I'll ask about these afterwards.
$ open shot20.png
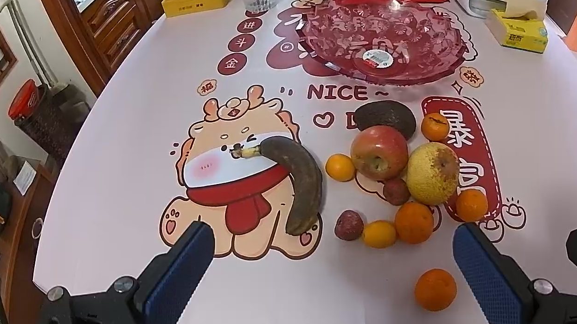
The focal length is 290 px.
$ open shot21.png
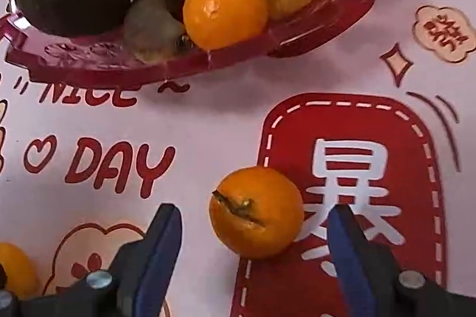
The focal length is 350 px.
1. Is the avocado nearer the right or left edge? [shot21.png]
Left.
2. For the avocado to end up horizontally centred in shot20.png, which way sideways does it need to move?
Left.
